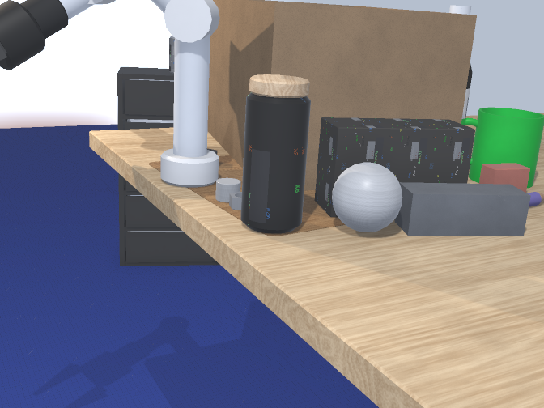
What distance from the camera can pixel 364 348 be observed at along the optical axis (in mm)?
451

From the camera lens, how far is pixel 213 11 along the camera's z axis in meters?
0.753

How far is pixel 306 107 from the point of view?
62.8 centimetres

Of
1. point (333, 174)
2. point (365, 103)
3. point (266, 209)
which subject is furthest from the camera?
point (365, 103)

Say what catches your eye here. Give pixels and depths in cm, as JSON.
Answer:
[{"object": "block", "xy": [462, 209], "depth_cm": 67.7}, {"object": "jar", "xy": [275, 153], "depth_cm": 62.6}, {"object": "ball", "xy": [367, 197], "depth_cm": 63.7}]

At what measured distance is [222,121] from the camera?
101.2 cm

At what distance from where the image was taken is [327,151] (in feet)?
2.371

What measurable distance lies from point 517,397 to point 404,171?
0.353 metres

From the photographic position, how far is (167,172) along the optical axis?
31.34 inches

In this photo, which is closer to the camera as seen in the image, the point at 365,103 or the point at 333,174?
the point at 333,174

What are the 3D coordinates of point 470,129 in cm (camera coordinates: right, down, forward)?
(22.1, -8.3, 72.6)

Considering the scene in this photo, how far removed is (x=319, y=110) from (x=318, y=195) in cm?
10.6

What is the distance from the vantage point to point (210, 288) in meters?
2.461

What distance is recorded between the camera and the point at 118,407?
1732 mm

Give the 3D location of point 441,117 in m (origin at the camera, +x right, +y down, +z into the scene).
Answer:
(0.217, -0.110, 0.835)

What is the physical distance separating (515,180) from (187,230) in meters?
0.426

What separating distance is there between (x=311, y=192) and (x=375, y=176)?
0.172 metres
